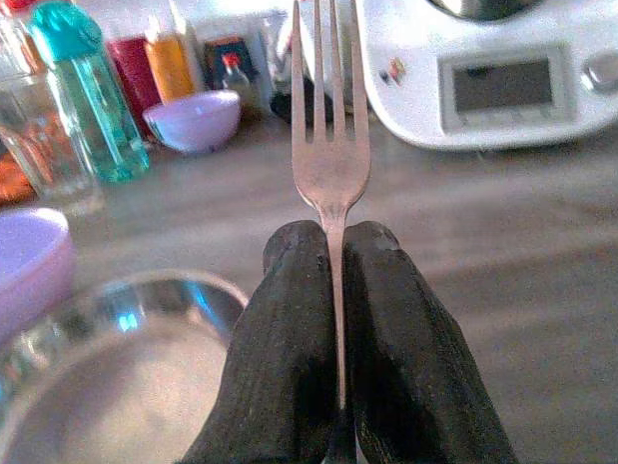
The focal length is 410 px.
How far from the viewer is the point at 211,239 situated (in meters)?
0.346

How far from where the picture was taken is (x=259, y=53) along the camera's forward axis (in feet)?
2.093

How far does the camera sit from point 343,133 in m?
0.118

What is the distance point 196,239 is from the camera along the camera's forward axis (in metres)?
0.351

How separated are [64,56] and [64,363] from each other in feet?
1.221

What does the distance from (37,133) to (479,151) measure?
464mm

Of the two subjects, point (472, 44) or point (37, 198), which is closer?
point (472, 44)

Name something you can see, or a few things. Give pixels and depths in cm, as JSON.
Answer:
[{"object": "fork", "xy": [329, 142], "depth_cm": 11.5}]

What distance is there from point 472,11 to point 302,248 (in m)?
0.425

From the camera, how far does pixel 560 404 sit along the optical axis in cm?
17.3

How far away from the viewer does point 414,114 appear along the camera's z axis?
1.324ft

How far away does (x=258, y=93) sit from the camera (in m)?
0.639

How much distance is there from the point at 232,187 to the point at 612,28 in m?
0.390

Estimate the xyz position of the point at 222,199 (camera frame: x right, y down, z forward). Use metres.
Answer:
(-0.088, -0.033, 0.415)

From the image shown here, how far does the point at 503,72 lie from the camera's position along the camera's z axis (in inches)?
15.27

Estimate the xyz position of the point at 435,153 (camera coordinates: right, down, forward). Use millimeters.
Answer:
(133, -82, 425)

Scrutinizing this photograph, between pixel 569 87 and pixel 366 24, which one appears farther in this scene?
pixel 366 24

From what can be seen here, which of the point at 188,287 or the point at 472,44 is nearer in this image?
the point at 188,287
